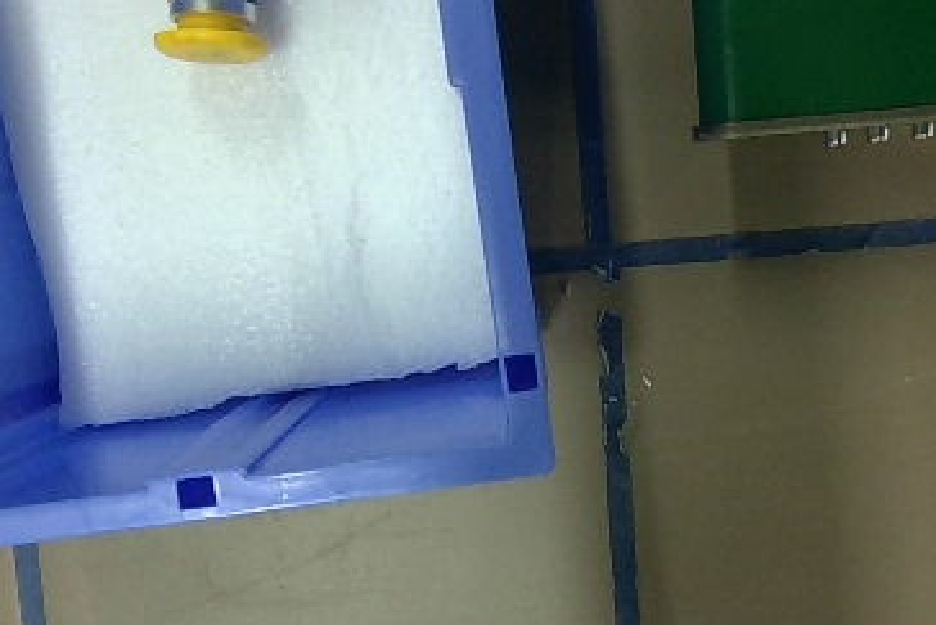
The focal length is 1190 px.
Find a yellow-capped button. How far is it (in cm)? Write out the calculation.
Pixel: (204, 37)
Opposite edges: (155, 37), (263, 37)
Apparent size = 263 - 155 = 108 px
True size ≈ 3.6 cm
Distance = focal length · true size / apparent size = 1190 · 3.6 / 108 = 39.7 cm
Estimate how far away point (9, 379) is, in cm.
42.9
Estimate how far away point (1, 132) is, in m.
0.438
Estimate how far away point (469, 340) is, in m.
0.434
